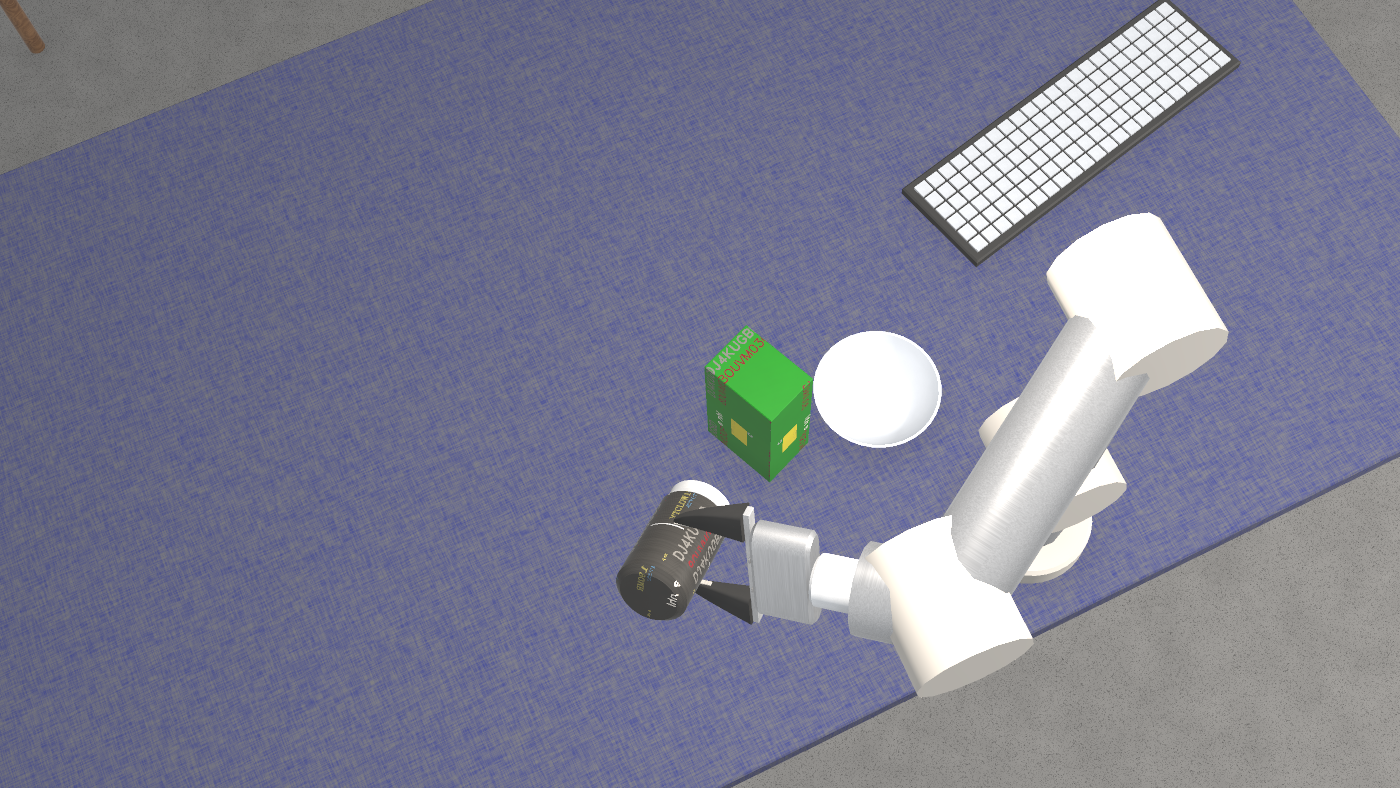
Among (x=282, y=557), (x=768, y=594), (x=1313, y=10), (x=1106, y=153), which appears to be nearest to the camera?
(x=768, y=594)

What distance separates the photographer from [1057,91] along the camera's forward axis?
204.7cm

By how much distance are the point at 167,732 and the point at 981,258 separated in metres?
1.038

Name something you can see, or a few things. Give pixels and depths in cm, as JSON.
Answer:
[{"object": "box", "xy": [758, 403], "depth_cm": 172.1}, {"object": "keyboard", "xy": [1069, 130], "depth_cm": 202.4}]

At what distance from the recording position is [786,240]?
1994mm

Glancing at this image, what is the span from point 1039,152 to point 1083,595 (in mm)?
542

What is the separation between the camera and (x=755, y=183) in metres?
2.026

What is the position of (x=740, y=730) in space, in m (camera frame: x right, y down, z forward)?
(0.042, 0.349, 1.760)

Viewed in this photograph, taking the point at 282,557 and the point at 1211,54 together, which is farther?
the point at 1211,54

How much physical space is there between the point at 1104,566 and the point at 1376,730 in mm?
836

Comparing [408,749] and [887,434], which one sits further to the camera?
[887,434]

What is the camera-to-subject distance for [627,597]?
1.432 meters

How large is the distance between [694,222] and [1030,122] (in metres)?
0.421

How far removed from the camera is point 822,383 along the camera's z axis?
6.191ft

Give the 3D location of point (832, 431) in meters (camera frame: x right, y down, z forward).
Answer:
(0.148, 0.042, 1.893)

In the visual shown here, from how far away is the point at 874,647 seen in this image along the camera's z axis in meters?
1.792

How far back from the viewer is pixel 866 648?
5.877ft

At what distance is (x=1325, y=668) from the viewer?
8.008 feet
